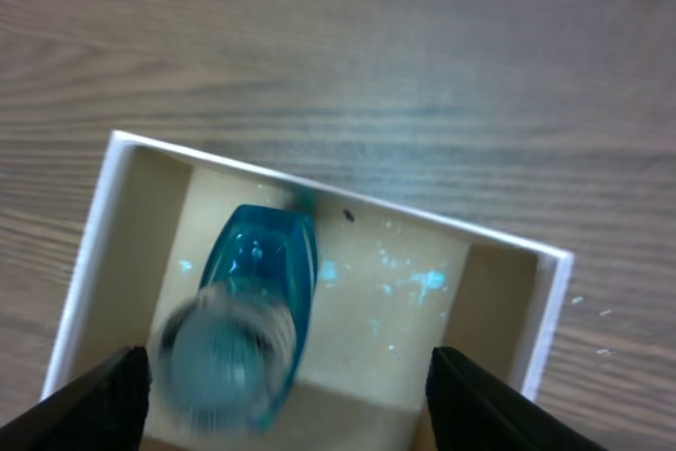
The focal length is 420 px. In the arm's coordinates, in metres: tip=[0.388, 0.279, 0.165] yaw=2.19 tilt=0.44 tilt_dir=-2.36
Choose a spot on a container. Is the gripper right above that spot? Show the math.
Container: pixel (433, 281)
Going straight down, the gripper lands at: (304, 273)
Error right in the picture ≈ 0.080 m
Error up in the picture ≈ -0.004 m
Picture right, in the arm's axes = (cos(yaw), sin(yaw)) = (cos(2.19), sin(2.19)) = (-0.580, 0.814)
Picture up, in the arm's axes = (-sin(yaw), cos(yaw)) = (-0.814, -0.580)
Move = error right × picture right + error up × picture up = 0.080 × (-0.580, 0.814) + (-0.004) × (-0.814, -0.580) = (-0.043, 0.067) m
Goal = tip + move = (0.388, 0.279) + (-0.043, 0.067) = (0.345, 0.346) m
Distance to move = √((-0.043)² + 0.067²) = 0.080 m
Lined up (within 0.02 m)? 0.080 ≥ 0.02, so no
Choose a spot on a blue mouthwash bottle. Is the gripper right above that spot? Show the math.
Blue mouthwash bottle: pixel (227, 352)
Going straight down, the gripper lands at: (304, 273)
Error right in the picture ≈ -0.021 m
Error up in the picture ≈ -0.009 m
Picture right, in the arm's axes = (cos(yaw), sin(yaw)) = (cos(2.19), sin(2.19)) = (-0.580, 0.814)
Picture up, in the arm's axes = (-sin(yaw), cos(yaw)) = (-0.814, -0.580)
Move = error right × picture right + error up × picture up = -0.021 × (-0.580, 0.814) + (-0.009) × (-0.814, -0.580) = (0.020, -0.012) m
Goal = tip + move = (0.388, 0.279) + (0.020, -0.012) = (0.408, 0.267) m
Distance to move = √(0.020² + (-0.012)²) = 0.023 m
Lined up (within 0.02 m)? 0.023 ≥ 0.02, so no
